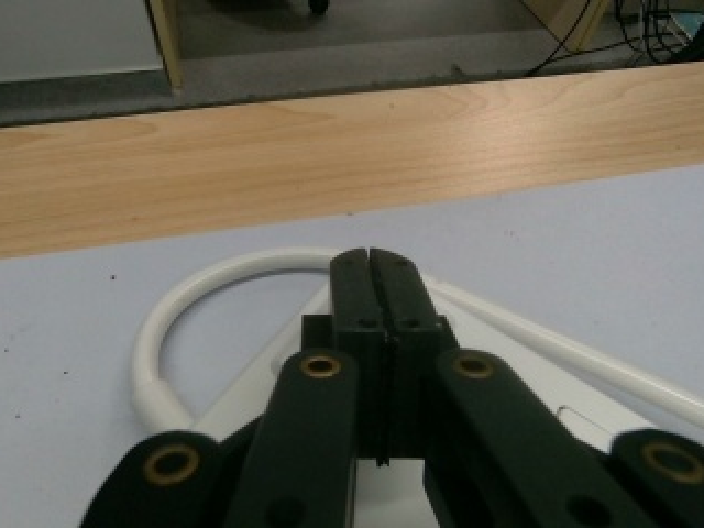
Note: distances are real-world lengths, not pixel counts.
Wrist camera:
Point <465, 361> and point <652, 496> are 0.03 m apart.
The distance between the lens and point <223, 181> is 0.21 m.
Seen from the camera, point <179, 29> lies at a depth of 1.43 m.
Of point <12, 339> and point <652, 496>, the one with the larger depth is point <12, 339>.
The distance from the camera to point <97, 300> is 0.14 m.
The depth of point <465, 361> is 0.07 m.
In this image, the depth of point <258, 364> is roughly 0.09 m.
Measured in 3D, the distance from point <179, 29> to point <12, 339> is 1.55 m.
